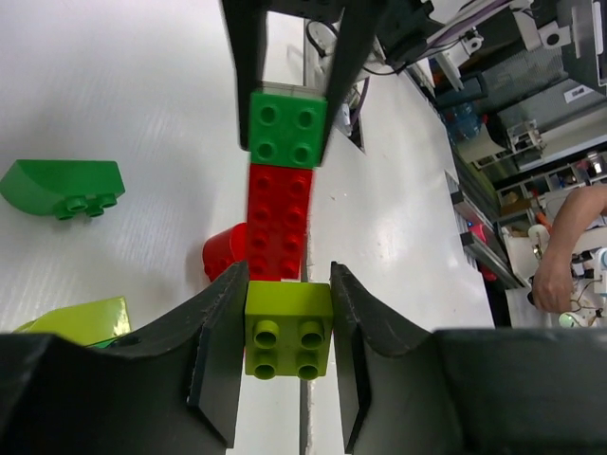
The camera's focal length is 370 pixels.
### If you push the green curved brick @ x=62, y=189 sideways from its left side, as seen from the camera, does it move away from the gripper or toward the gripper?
Toward the gripper.

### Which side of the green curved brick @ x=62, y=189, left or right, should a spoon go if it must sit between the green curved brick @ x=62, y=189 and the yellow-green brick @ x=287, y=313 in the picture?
Right.

